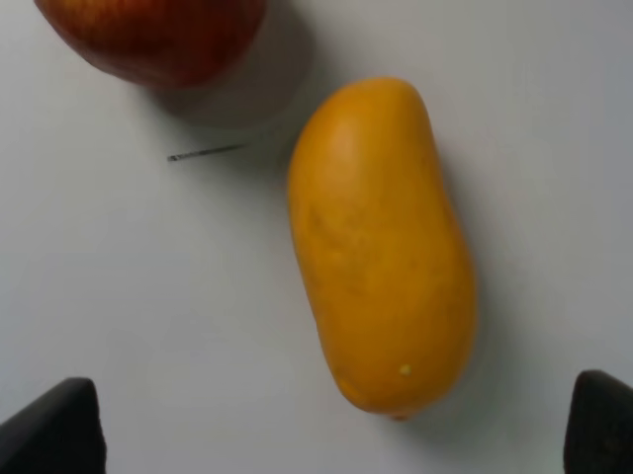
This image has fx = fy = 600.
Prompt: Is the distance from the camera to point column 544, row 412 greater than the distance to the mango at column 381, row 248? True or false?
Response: false

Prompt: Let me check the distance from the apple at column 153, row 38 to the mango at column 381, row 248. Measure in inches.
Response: approx. 3.9 inches

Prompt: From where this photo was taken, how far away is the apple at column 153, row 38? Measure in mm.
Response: approx. 193 millimeters

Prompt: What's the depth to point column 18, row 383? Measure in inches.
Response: approx. 10.7 inches

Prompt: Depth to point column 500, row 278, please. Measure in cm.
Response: approx. 25.7 centimeters

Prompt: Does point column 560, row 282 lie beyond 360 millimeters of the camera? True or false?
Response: false

